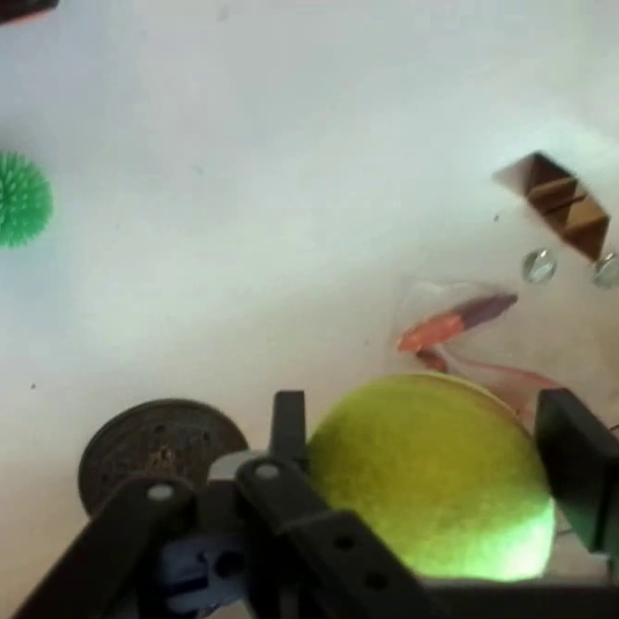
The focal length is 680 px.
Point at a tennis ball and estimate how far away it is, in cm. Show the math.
Location: (422, 449)
Edge pixels: (345, 398), (548, 558)
Span in the image = sqrt((548 - 345)**2 + (558 - 398)**2) = 258 px
Real span ~ 5.5 cm
Depth = focal length * real span / span in the image = 680 * 5.5 / 258 = 14.5 cm
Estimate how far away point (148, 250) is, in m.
0.32
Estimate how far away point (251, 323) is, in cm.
35.2
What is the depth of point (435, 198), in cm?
35.1
